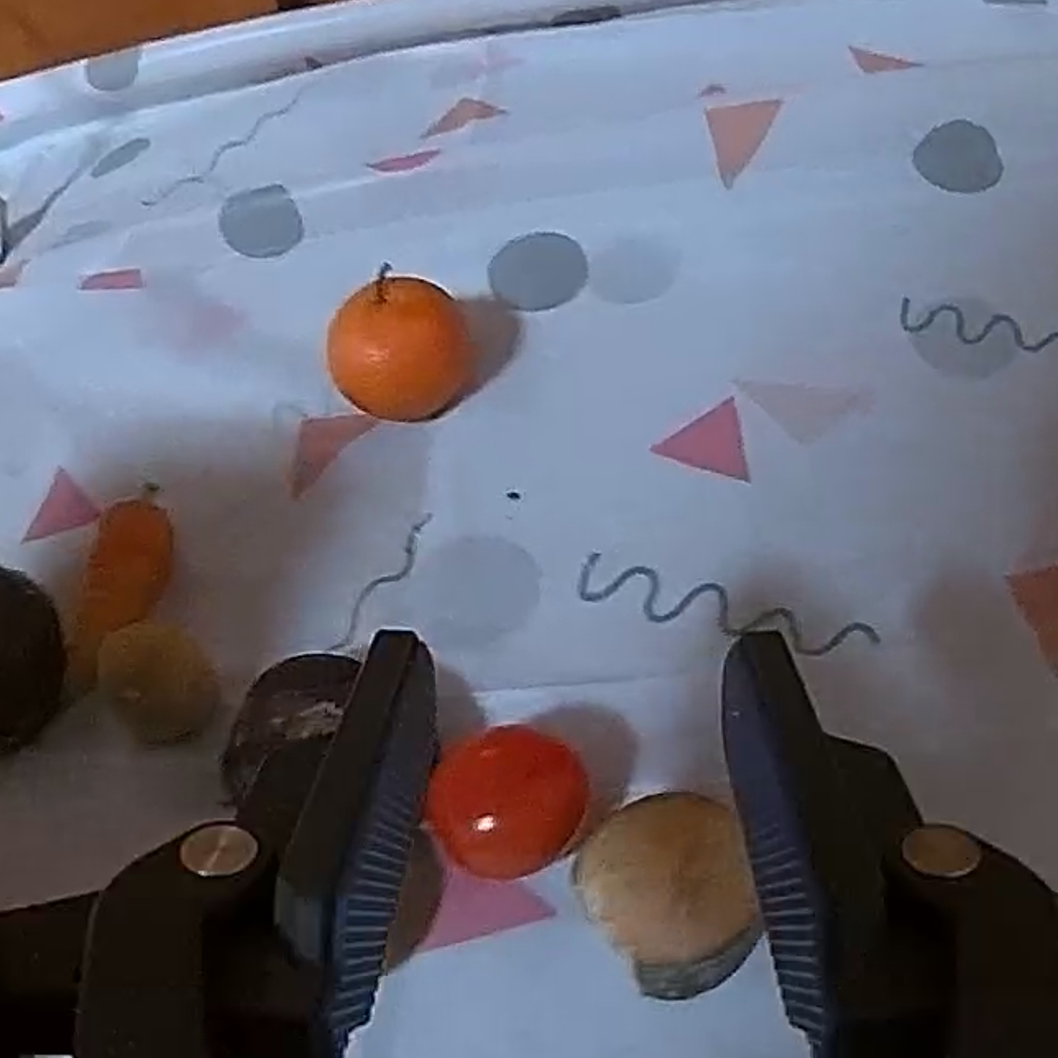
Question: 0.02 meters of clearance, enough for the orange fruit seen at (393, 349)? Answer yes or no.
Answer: no

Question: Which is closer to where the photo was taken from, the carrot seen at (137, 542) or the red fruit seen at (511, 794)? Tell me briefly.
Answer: Looks like the red fruit.

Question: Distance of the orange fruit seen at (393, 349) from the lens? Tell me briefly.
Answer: That's 0.259 meters.

